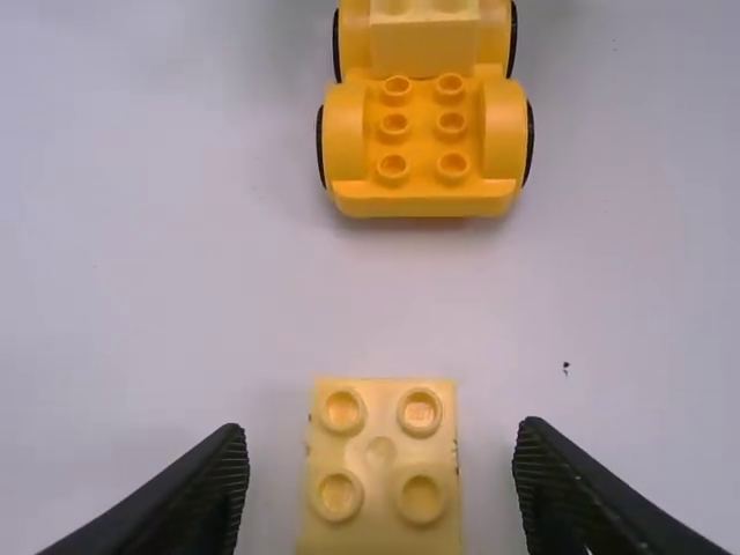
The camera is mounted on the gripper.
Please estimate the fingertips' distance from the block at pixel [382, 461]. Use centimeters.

0.4 cm

